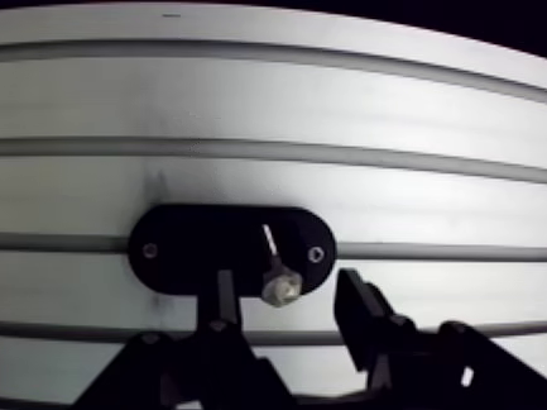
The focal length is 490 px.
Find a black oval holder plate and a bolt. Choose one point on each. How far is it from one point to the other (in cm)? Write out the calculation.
Black oval holder plate: pixel (192, 239), depth: about 23.3 cm
Bolt: pixel (148, 249), depth: about 23.3 cm
Difference across the image: about 2.2 cm
Depth difference = 23.3 - 23.3 = 0.0 cm
Straight-line distance = sqrt(difference across the image^2 + depth difference^2) = sqrt(2.2^2 + 0.0^2) = 2.2 cm
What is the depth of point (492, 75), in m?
0.230
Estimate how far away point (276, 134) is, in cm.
23.5
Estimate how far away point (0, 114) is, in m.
0.228
